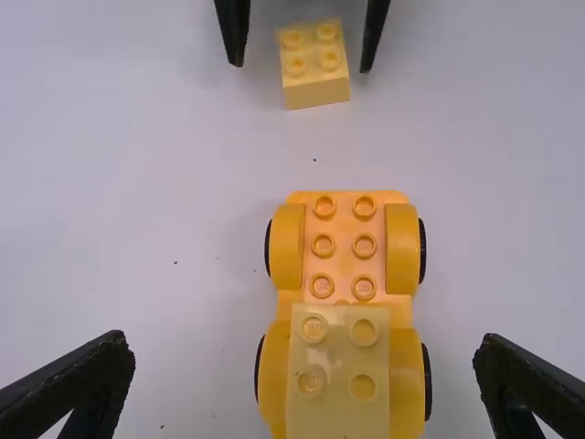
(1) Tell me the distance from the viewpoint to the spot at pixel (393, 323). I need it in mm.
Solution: 130 mm
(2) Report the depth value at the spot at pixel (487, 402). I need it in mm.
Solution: 90 mm
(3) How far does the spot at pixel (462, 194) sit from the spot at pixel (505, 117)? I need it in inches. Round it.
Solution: 2 in
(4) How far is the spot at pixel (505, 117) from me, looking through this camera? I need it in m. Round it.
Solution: 0.17 m
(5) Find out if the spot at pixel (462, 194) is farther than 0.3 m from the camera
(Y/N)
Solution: N
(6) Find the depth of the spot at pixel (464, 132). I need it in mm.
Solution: 171 mm
